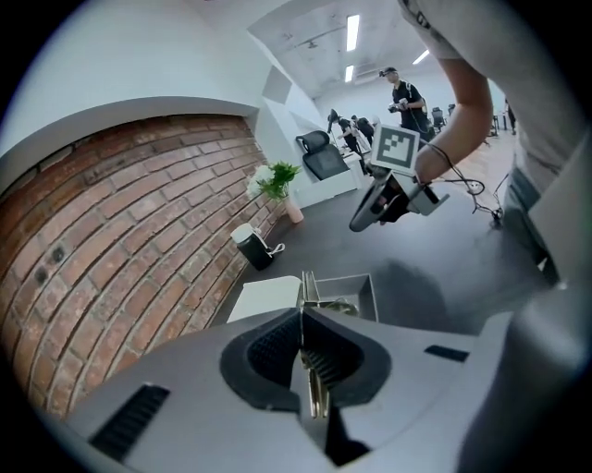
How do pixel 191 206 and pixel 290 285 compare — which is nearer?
pixel 290 285

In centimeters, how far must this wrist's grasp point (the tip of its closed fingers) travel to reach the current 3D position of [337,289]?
15.5

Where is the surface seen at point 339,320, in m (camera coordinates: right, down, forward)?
(0.027, 0.053, 0.079)

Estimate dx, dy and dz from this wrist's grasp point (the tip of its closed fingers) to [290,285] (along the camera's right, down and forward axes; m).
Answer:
(-0.021, 0.035, 0.131)

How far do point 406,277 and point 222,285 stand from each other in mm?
525

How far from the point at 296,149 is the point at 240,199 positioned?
0.526 meters

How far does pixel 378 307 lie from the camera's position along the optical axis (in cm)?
20.5

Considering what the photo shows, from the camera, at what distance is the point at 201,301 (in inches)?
14.15

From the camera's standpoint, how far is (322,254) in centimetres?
38.7

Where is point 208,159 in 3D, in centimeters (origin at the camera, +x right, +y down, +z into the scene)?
(-37.7, -32.6, 48.5)

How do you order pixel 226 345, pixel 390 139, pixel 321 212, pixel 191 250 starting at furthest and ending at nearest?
pixel 321 212 → pixel 191 250 → pixel 390 139 → pixel 226 345

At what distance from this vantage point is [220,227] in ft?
1.609

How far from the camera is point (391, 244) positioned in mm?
294

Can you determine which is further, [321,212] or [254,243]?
[321,212]

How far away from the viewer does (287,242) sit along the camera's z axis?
1.757ft

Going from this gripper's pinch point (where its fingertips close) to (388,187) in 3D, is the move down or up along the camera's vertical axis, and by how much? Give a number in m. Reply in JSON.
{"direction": "up", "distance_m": 0.134}

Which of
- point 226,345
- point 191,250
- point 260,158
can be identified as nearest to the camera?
point 226,345

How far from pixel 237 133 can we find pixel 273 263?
0.765 metres

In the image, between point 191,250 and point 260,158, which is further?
point 260,158

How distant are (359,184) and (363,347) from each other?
2.401 feet

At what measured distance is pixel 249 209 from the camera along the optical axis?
0.642 m

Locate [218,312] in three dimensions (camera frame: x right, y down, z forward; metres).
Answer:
(-0.256, 0.246, 0.382)

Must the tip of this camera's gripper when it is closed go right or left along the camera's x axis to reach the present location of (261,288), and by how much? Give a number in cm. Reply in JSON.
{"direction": "left", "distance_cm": 8.1}

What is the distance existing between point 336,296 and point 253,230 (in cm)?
31.3

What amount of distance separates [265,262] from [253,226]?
251 mm

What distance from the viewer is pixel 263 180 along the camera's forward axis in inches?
19.18

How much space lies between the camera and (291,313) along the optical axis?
9.4 cm
